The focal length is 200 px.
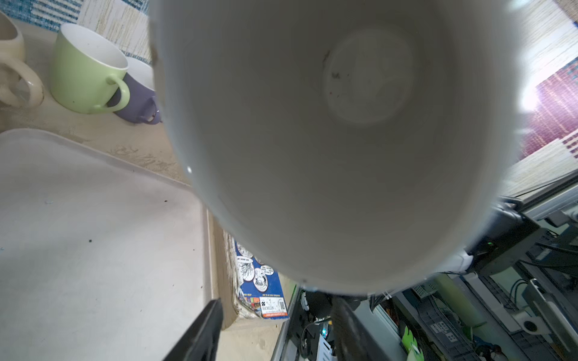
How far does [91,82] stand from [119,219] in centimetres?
20.0

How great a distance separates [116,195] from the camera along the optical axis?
0.30 m

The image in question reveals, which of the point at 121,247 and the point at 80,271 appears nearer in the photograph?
the point at 80,271

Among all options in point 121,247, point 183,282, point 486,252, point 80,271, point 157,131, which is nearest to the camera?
point 80,271

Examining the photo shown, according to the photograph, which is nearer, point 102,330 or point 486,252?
point 102,330

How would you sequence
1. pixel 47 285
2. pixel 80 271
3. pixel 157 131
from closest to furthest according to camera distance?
1. pixel 47 285
2. pixel 80 271
3. pixel 157 131

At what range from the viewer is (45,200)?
0.23m

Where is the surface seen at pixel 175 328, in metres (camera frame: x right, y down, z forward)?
(-0.126, 0.179, 0.250)

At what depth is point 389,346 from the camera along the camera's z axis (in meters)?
0.60

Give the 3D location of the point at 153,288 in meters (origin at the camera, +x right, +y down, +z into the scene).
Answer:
(-0.158, 0.138, 0.259)

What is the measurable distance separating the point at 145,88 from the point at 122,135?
9.2 cm

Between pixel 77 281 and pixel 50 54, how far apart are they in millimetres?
402

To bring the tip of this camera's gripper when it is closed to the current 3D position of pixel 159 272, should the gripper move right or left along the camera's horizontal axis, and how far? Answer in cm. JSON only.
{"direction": "left", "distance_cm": 15.9}

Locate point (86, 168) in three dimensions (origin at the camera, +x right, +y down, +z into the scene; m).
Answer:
(-0.272, -0.007, 0.288)

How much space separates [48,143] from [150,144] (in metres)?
0.15

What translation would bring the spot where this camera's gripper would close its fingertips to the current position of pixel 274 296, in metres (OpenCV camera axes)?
(-0.005, 0.156, 0.271)

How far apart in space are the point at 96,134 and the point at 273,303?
400mm

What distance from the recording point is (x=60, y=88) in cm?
30.6

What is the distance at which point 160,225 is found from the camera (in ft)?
1.05

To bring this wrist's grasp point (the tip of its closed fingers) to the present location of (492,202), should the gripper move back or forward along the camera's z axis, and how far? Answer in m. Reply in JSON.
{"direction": "back", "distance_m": 0.061}

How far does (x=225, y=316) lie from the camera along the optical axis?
0.969ft

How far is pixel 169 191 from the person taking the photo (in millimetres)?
371

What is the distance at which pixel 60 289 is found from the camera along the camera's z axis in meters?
0.20

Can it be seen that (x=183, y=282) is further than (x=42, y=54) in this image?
No

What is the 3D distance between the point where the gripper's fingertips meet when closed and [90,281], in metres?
0.25

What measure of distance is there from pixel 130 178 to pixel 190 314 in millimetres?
217

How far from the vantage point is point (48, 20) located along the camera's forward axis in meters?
0.42
